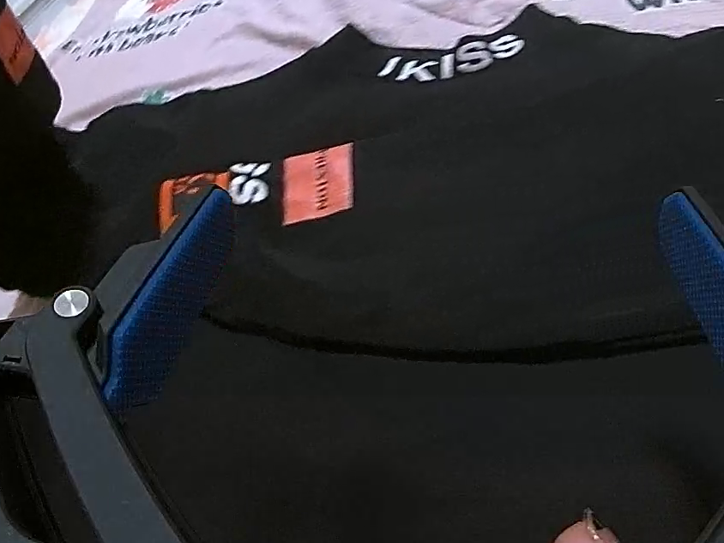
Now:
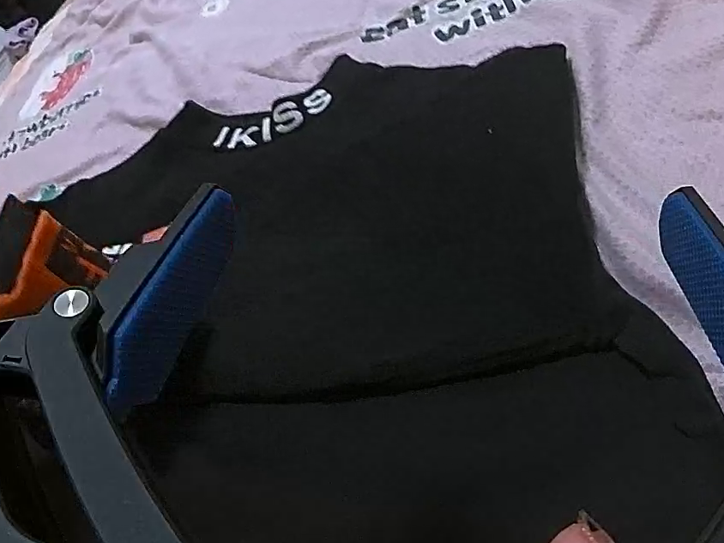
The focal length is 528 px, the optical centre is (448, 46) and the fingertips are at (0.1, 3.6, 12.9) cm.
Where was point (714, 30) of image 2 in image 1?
out of view
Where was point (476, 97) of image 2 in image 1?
[681, 68]
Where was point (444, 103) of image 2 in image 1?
[652, 68]
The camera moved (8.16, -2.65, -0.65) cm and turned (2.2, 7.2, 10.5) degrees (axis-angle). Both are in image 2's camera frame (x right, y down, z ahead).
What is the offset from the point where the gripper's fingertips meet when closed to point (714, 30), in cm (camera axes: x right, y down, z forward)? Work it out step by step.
Match in image 1: out of view, so can't triangulate
Estimated depth ≈ 27.1 cm
Right of the camera ≈ 15.1 cm
Down from the camera ≈ -0.9 cm
From the fingertips = (right, down, depth) - fingertips = (15.1, -0.9, 27.1) - (0.1, 3.6, 12.9) = (15.0, -4.5, 14.2) cm
Between the fingers? no
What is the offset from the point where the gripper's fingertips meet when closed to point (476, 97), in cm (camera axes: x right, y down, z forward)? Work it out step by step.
Match in image 1: (681, 68)
Lens distortion: too large to triangulate
Estimated depth ≈ 27.5 cm
Right of the camera = (x - centre x) · depth / focal length = (476 - 448) · 27.5 / 528 = 1.5 cm
Down from the camera = (y - centre y) · depth / focal length = (97 - 46) · 27.5 / 528 = 2.7 cm
From the fingertips = (right, down, depth) - fingertips = (1.5, 2.7, 27.5) - (0.1, 3.6, 12.9) = (1.4, -0.9, 14.6) cm
Between the fingers? no
